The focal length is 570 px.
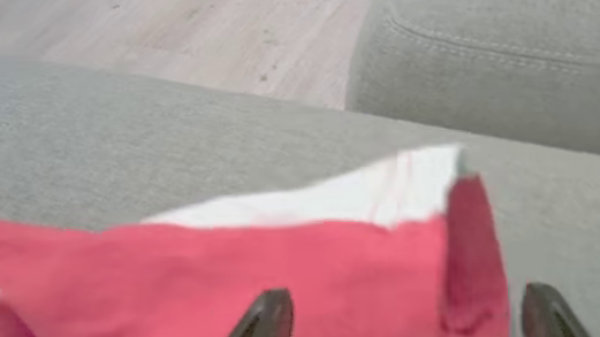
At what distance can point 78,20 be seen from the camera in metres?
1.184

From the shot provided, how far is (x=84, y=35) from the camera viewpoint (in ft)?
3.756

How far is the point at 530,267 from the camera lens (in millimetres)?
189

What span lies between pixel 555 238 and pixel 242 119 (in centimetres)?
16.8

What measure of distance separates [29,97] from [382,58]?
0.215 metres

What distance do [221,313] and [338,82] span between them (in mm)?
794

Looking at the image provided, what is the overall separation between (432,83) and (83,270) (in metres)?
0.288

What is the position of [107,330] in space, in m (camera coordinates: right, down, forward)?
(-0.041, 0.035, 0.126)

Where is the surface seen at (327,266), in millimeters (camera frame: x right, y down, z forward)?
(6, 20, 118)

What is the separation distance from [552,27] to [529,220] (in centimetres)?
18.1

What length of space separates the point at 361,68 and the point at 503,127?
0.120 metres

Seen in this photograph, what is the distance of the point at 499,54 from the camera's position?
0.353 metres

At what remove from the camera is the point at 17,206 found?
0.265 meters

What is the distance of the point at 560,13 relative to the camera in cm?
34.3

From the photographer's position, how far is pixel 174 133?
297 millimetres

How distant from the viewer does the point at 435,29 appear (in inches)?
14.83

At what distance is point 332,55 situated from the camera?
3.118 feet

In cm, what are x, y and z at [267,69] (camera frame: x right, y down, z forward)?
(-4.7, -15.4, 96.1)
